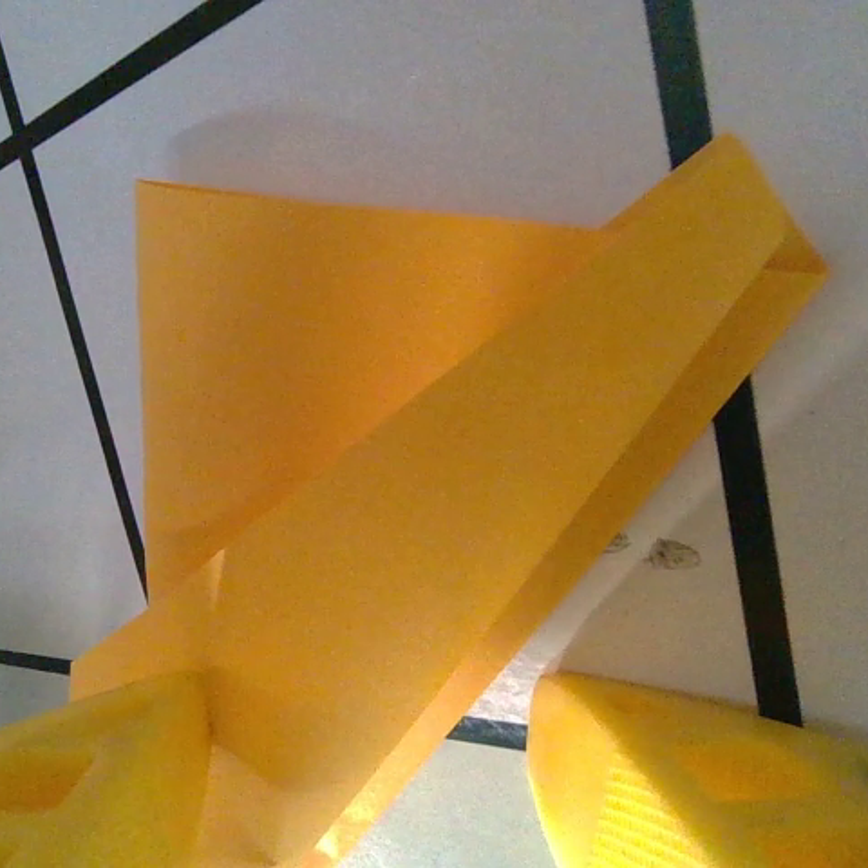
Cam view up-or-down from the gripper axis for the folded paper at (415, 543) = up
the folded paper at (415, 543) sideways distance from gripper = right 0.004 m
